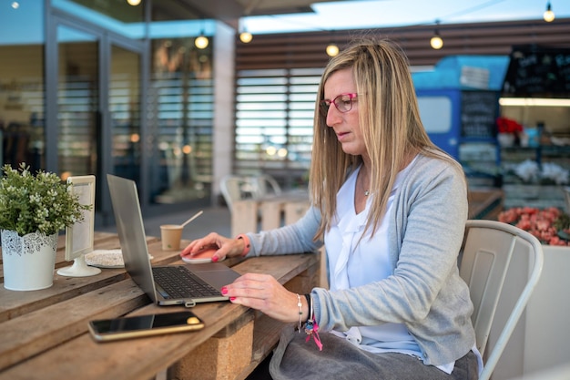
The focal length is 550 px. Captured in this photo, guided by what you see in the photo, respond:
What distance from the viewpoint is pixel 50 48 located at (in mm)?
5855

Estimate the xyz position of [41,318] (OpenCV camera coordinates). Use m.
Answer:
(-0.50, 0.26, 1.13)

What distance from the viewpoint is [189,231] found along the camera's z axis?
6977mm

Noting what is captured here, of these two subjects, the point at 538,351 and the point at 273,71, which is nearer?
the point at 538,351

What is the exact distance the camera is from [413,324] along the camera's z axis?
1.43 metres

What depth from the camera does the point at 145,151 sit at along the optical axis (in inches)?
318

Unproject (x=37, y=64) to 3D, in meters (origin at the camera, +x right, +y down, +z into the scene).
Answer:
(-2.58, -1.31, 5.77)

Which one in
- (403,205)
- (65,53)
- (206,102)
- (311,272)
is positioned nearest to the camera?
(403,205)

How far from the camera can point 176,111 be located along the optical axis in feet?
29.3

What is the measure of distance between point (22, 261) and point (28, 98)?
16.1ft

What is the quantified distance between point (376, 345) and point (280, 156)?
8.97m

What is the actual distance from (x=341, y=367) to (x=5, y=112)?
5.08m

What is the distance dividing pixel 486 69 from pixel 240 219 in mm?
3981

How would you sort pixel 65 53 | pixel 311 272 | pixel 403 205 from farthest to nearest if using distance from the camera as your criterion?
pixel 65 53
pixel 311 272
pixel 403 205

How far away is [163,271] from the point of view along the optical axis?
1.58 metres

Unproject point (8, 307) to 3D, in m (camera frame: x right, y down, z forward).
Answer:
(-0.60, 0.25, 1.20)

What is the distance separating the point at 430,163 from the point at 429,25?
28.1ft

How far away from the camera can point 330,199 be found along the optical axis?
1840 millimetres

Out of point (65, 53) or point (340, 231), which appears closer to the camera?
point (340, 231)

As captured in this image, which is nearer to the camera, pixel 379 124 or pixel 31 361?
pixel 31 361

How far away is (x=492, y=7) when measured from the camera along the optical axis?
8.35 meters

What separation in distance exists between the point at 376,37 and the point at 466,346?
0.95 metres

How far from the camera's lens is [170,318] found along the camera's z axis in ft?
3.67
